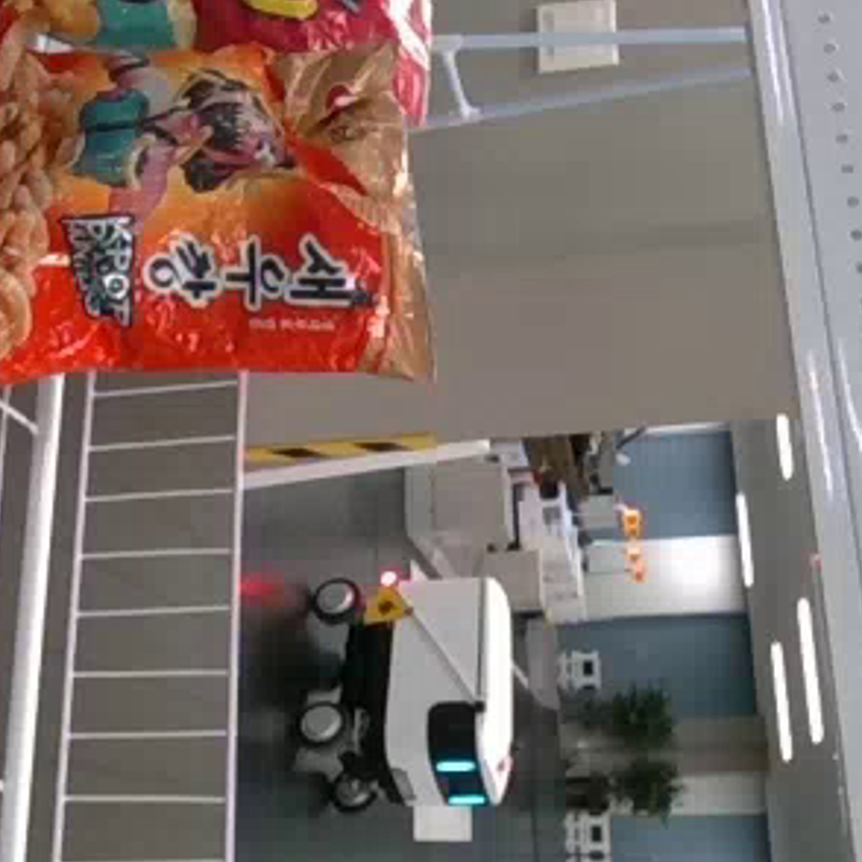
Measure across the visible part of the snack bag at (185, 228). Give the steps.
True span ≈ 13.8 cm
Edges: (181, 52), (189, 369)
Span in the image = √((189 − 181)² + (369 − 52)²) = 317 px
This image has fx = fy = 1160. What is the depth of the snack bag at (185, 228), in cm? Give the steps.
Depth = focal length × true span / span in the image = 1160 × 13.8 / 317 = 50.5 cm
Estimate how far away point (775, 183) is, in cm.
51.2
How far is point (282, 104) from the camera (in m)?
0.522
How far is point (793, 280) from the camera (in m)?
0.496
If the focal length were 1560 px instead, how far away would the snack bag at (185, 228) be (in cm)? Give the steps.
Depth = focal length × true span / span in the image = 1560 × 13.8 / 317 = 67.9 cm
